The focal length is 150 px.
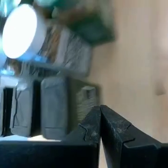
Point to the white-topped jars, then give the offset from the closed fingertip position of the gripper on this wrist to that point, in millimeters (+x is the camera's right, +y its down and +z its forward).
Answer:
(20, 30), offset (-64, -65, 17)

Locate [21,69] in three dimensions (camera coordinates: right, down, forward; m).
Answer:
(-0.069, -0.016, 0.170)

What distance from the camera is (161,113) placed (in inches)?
7.74

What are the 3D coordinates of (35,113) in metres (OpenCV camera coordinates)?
(-0.048, 0.030, 0.151)

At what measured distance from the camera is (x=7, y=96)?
0.570 ft

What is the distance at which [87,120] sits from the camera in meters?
0.078

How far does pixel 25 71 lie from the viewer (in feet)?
0.574

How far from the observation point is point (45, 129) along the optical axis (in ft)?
0.466

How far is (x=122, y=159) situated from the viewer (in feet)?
0.201

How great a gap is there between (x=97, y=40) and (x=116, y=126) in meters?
0.140

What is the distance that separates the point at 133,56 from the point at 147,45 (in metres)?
0.019

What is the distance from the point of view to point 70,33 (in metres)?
0.160

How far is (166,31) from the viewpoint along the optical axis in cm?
20.7

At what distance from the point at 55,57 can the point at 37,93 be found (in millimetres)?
41

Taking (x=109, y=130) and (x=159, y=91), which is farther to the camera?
(x=159, y=91)

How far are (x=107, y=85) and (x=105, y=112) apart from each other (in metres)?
0.103

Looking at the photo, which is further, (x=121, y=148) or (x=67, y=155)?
(x=121, y=148)

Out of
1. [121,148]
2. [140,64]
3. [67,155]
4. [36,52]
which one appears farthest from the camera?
[140,64]
